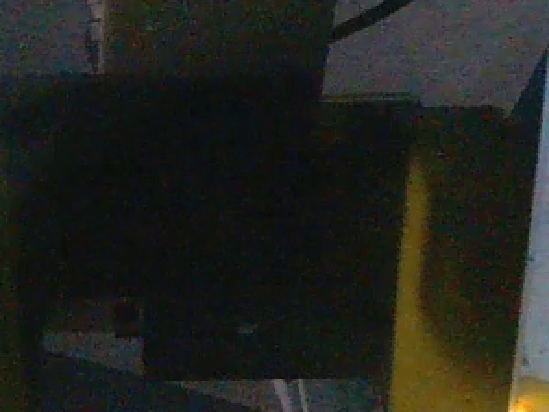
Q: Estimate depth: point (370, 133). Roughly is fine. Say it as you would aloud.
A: Eight centimetres.
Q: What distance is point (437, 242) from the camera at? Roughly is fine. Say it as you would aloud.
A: Nine centimetres.
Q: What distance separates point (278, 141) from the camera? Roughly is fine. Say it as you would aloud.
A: Eight centimetres.
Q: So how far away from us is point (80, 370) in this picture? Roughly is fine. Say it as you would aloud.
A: Nine centimetres.
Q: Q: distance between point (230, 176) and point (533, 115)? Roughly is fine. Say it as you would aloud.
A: Three centimetres.
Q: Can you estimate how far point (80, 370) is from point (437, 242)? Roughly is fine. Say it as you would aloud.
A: Five centimetres.
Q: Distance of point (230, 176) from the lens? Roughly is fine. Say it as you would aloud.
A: Eight centimetres.
